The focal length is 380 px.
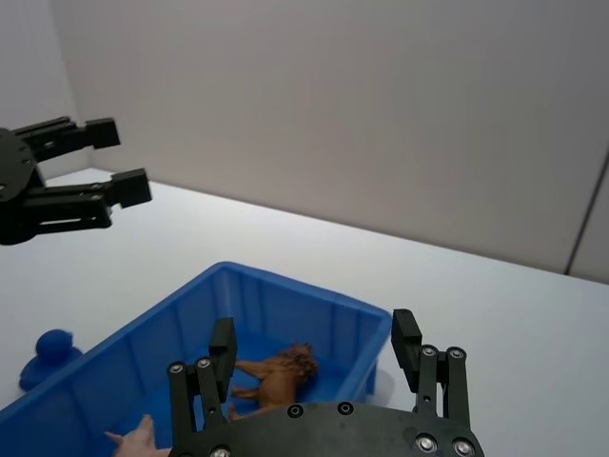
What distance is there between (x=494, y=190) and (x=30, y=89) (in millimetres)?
846

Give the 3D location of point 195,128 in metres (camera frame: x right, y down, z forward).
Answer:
(-0.196, -0.185, 0.685)

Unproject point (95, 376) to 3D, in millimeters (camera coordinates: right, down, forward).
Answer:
(-144, 103, 259)

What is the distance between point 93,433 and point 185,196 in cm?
50.1

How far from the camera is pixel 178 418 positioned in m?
0.120

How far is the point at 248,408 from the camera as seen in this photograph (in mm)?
301

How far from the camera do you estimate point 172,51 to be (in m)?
0.640

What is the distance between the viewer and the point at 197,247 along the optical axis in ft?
1.793

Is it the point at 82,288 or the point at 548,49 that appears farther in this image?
the point at 82,288

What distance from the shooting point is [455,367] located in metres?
0.137

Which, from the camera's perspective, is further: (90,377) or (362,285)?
(362,285)

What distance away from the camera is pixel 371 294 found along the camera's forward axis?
44.3cm

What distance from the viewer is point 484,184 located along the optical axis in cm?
48.7

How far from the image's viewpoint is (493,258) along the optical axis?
51.8 centimetres

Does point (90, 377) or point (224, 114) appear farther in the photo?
point (224, 114)

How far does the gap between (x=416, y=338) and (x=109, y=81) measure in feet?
2.638

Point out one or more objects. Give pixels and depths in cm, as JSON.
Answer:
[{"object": "blue doll", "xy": [50, 349], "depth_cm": 31.0}, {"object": "brown animal", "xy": [278, 369], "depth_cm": 30.0}, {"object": "desk", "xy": [495, 315], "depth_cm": 40.8}, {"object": "box", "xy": [306, 315], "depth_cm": 33.3}]

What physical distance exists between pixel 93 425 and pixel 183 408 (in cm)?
19.7
